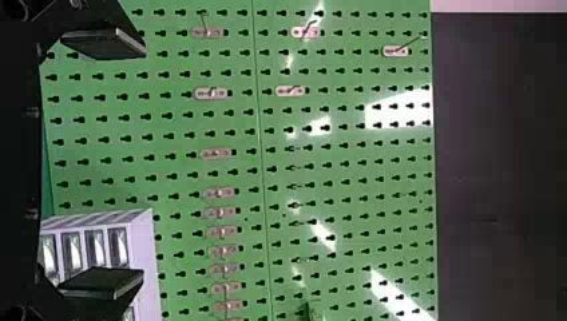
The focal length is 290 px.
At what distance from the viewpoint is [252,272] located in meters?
0.757

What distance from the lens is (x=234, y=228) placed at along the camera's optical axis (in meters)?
0.743

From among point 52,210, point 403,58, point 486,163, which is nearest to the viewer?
point 52,210

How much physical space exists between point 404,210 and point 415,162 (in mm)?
140

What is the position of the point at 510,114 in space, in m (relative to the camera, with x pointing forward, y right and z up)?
(0.933, 0.742, 0.158)

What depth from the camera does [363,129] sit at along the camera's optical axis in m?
0.783

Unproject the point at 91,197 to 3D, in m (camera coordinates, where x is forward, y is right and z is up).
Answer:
(0.686, -0.458, -0.083)

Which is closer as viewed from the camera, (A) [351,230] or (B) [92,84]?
(B) [92,84]

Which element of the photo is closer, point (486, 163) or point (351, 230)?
point (351, 230)

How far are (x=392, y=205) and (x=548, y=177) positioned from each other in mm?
618

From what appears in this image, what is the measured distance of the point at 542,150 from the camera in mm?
958

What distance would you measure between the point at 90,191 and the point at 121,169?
0.089 m

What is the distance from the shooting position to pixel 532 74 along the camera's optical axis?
3.066 ft

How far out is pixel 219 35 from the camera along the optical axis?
28.06 inches

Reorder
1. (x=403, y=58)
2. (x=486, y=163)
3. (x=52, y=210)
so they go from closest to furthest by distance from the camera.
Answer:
(x=52, y=210), (x=403, y=58), (x=486, y=163)

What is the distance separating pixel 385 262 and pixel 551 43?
2.953 ft

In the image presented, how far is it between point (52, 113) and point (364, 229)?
2.722ft

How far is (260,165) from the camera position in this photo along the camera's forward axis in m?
0.745

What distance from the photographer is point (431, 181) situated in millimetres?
825

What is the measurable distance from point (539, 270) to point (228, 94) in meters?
1.187

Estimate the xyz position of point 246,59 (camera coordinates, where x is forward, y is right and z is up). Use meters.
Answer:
(0.726, -0.091, 0.260)

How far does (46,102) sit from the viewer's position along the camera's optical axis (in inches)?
26.04

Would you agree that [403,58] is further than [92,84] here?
Yes
